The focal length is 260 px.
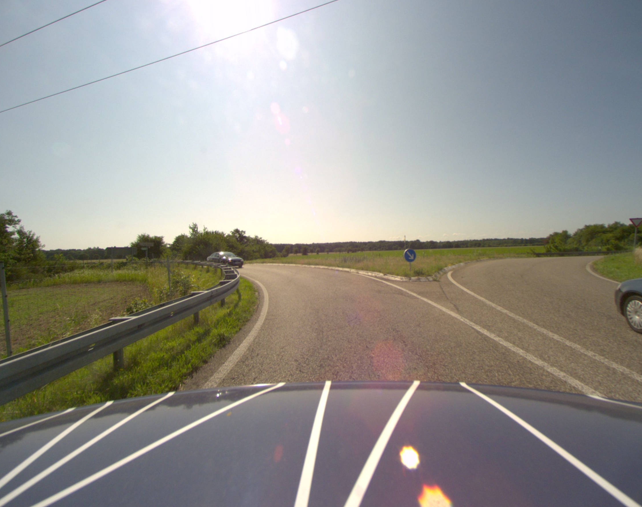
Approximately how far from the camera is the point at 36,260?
82.1ft

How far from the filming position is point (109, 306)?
12.8 metres

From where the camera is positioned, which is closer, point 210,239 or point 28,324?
point 28,324

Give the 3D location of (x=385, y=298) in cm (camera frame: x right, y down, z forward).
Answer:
(197, 137, 792)

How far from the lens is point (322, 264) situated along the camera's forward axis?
64.6 feet

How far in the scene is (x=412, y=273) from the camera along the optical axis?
11233mm

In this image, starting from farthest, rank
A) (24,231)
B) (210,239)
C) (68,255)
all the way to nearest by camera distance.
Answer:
1. (210,239)
2. (68,255)
3. (24,231)

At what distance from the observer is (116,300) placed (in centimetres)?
1394

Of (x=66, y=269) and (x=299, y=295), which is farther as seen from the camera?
(x=66, y=269)

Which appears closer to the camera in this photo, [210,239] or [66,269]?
[66,269]

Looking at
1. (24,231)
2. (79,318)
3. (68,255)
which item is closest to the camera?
(79,318)

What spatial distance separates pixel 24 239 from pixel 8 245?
1500 millimetres

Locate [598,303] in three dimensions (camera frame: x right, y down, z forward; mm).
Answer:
(7149, 1273, 6511)

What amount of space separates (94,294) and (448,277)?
20170 mm

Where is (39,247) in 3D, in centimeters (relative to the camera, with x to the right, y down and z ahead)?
(-2579, -62, 2487)

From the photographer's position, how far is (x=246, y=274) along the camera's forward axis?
675 inches

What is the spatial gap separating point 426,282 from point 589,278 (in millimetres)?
7285

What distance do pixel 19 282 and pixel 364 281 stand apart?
85.6 ft

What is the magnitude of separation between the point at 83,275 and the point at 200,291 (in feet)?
52.3

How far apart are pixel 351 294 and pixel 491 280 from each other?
6.37 m

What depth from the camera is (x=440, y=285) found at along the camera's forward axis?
10.1m

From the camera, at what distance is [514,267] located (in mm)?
15600

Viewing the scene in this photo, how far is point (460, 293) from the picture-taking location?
8.17 metres
